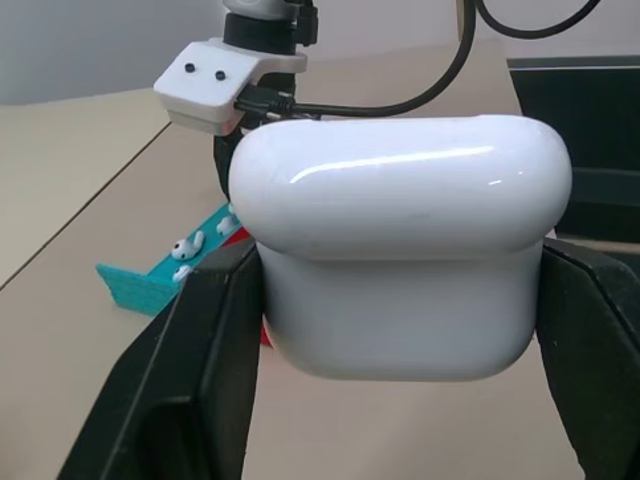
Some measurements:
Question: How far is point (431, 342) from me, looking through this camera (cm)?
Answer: 9.0 cm

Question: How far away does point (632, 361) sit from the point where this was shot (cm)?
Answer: 6.2 cm

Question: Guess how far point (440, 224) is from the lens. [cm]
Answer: 7.4 cm

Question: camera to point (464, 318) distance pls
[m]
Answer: 0.088 m

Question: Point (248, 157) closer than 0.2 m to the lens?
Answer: Yes

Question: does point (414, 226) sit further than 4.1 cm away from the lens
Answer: Yes

